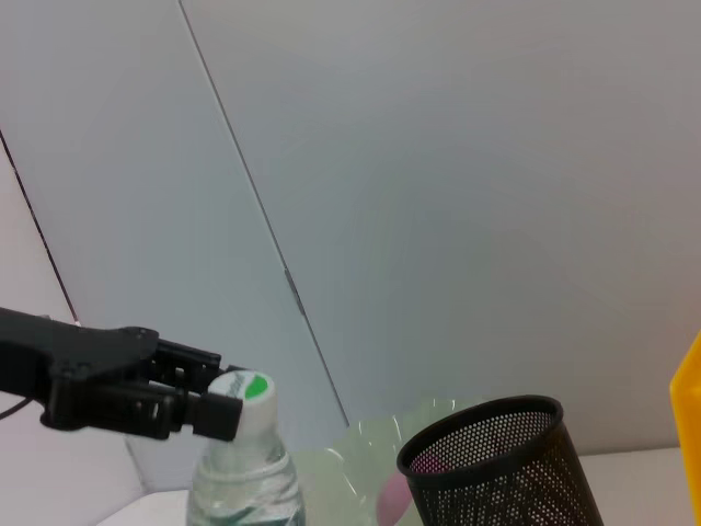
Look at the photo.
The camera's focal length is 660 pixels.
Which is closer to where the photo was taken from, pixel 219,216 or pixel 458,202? Pixel 458,202.
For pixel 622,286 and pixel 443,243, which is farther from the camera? Pixel 443,243.
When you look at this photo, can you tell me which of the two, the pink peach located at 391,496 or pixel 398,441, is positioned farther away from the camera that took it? Pixel 398,441.
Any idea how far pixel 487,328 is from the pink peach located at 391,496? 150 millimeters.
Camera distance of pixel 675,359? 445 millimeters.
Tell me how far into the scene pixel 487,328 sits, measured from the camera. 521 millimeters.
